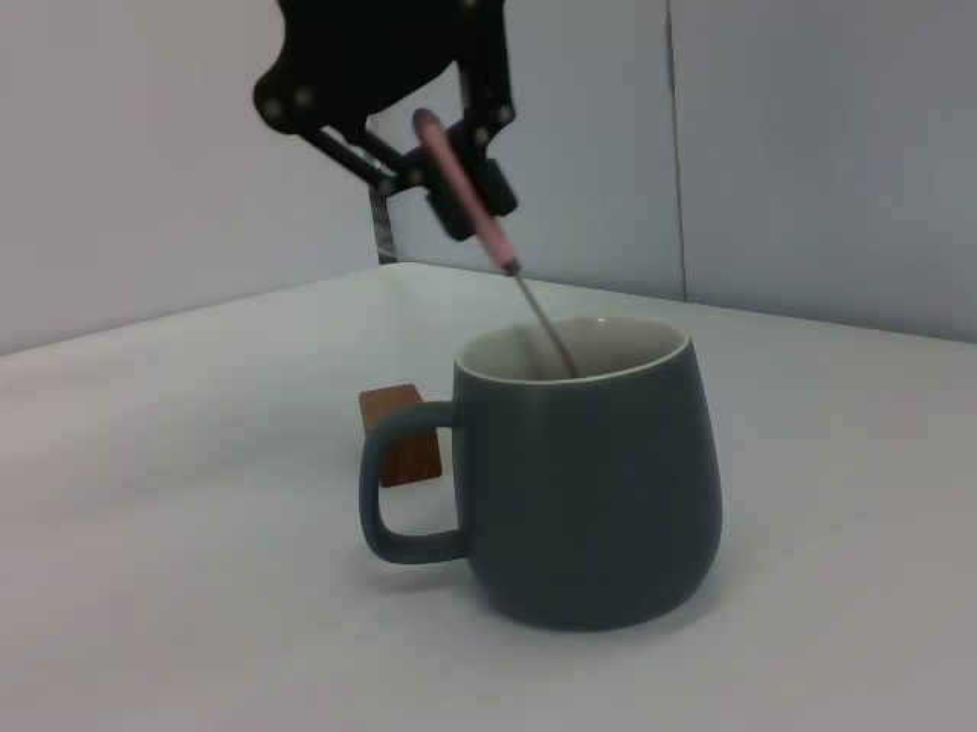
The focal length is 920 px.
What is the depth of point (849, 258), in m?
0.583
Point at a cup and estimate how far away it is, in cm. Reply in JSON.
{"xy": [588, 499], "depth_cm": 28.2}
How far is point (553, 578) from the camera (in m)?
0.292
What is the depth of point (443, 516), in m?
0.394
